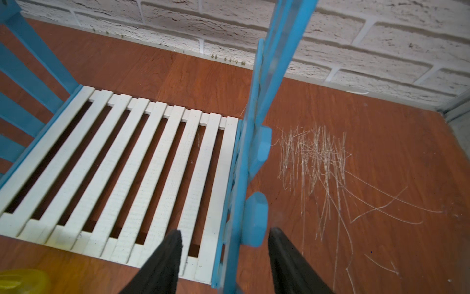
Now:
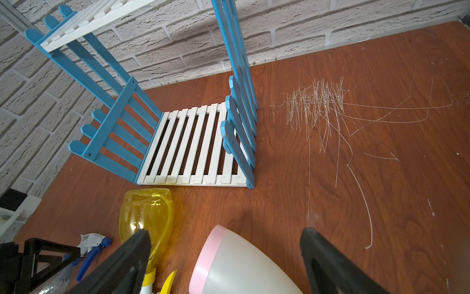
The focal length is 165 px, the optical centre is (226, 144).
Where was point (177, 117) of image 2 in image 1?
[108, 105]
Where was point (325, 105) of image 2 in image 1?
[326, 166]
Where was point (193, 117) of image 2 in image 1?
[138, 115]
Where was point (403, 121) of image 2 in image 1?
[402, 219]
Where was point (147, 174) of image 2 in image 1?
[9, 211]
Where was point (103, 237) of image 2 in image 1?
out of view
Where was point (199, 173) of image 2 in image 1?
[126, 239]
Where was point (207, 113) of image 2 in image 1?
[165, 117]
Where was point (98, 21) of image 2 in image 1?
out of view
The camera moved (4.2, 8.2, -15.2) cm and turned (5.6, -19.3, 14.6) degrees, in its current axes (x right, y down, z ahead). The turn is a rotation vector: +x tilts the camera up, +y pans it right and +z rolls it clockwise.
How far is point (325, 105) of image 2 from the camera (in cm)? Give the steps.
Match in image 1: (326, 166)
Lens distortion: small
Corrected for the turn = (326, 166) rotated by (-5.6, 19.3, -14.6) degrees = (434, 149)
Disparity in x = 434 − 325 = 109 px
Pixels from centre = 434 − 226 = 208 px
Depth = (focal length × move right − pixels from centre × move ahead) ÷ disparity = (165 × 4.2 − 208 × (-15.2)) ÷ 109 = (693 − (-3161.6)) ÷ 109 = 3854.6 ÷ 109 = 35.4 cm
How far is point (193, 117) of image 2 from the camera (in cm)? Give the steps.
Match in image 1: (138, 115)
Lens distortion: small
Corrected for the turn = (138, 115) rotated by (-5.6, 19.3, -14.6) degrees = (199, 147)
Disparity in y = 147 − 117 = 30 px
Pixels from centre = 147 − 144 = 3 px
Depth = (focal length × move down − pixels from centre × move ahead) ÷ disparity = (165 × 8.2 − 3 × (-15.2)) ÷ 30 = (1353 − (-45.6)) ÷ 30 = 1398.6 ÷ 30 = 46.6 cm
